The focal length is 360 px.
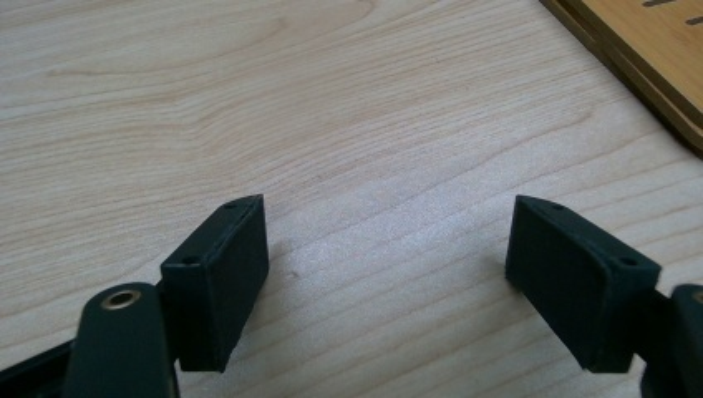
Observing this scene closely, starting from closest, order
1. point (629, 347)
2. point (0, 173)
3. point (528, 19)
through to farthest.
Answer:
point (629, 347), point (0, 173), point (528, 19)

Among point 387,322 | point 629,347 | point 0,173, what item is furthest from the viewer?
point 0,173

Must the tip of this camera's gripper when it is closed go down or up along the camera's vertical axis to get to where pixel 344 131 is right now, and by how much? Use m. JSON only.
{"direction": "up", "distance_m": 0.032}

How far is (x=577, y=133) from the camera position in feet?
0.42

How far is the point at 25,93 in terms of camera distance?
0.466 ft

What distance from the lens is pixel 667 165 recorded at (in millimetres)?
121

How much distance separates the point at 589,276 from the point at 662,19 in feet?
0.48

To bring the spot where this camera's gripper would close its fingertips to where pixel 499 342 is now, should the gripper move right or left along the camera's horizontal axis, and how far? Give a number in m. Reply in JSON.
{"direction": "right", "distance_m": 0.030}

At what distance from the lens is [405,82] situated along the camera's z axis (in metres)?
0.14

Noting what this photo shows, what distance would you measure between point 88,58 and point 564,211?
7.30 inches

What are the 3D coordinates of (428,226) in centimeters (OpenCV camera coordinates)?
(2.4, 0.8, 11.2)

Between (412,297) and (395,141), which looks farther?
(395,141)

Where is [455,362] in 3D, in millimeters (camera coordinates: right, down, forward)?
(27, 42, 93)

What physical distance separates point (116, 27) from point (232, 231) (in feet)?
0.48

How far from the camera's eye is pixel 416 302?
0.10m

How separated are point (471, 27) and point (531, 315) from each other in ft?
0.41

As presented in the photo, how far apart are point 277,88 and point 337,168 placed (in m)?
0.04

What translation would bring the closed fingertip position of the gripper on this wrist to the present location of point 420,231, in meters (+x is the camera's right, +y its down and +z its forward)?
(0.012, 0.002, -0.002)

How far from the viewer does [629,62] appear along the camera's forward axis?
14.0 centimetres

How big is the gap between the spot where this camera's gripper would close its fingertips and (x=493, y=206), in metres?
0.04

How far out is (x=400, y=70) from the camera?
0.15m

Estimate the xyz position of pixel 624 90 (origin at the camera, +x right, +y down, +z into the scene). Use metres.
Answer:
(0.106, -0.042, 0.139)

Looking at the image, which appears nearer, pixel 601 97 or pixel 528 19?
pixel 601 97

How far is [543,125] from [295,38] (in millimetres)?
106

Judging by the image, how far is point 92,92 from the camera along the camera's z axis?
142 millimetres

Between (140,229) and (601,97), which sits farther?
(601,97)

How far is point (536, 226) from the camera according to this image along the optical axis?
0.261ft
